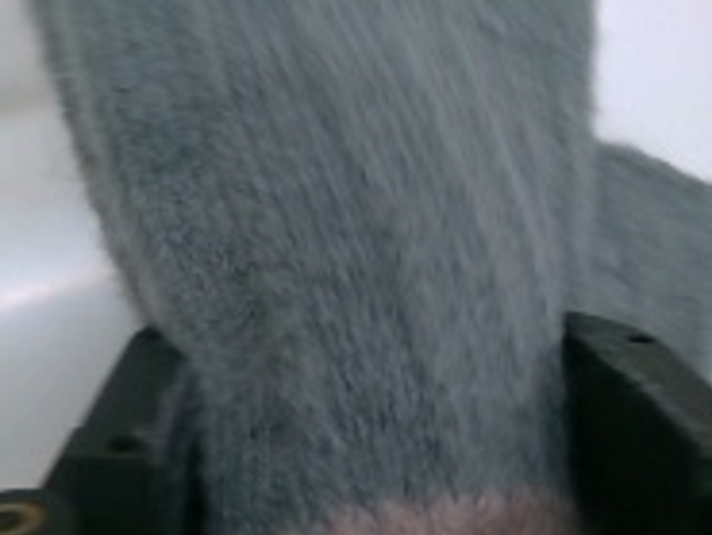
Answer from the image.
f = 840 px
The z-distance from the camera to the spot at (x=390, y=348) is 8.8 centimetres.
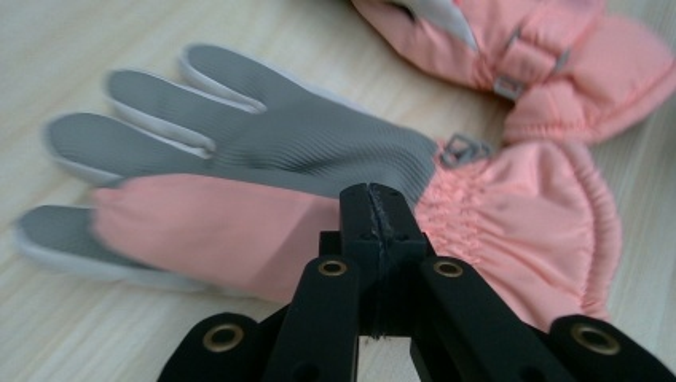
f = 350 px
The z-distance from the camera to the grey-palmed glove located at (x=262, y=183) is 12.9 centimetres.
